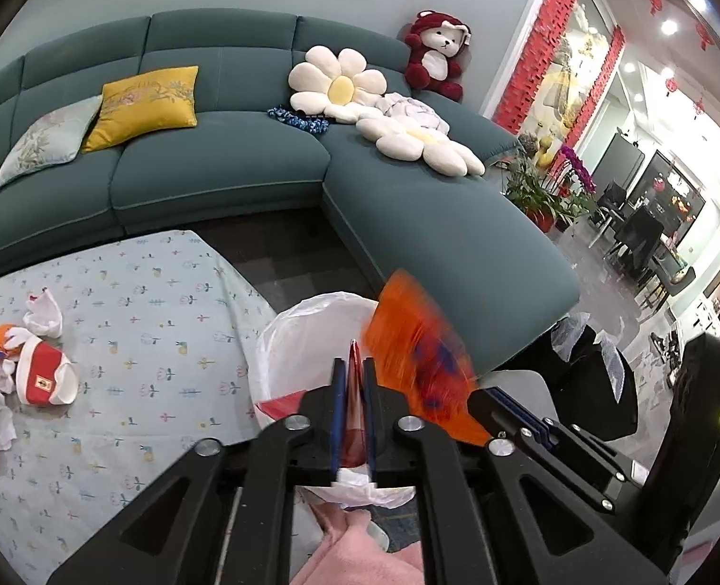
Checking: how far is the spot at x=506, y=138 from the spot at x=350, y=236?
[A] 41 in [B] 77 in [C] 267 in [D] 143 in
[A] 41 in

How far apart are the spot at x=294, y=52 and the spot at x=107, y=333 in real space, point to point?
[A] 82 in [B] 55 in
[B] 55 in

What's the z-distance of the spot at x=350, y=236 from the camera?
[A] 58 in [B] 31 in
[B] 31 in

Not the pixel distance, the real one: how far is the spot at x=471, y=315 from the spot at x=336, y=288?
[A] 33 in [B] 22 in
[B] 22 in

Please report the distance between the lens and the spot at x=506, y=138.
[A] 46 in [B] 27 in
[A] 46 in

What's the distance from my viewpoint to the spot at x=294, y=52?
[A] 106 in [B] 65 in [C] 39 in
[C] 39 in

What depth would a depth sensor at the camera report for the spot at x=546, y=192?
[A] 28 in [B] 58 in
[B] 58 in

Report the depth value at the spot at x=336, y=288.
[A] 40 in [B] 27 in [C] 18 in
[A] 40 in

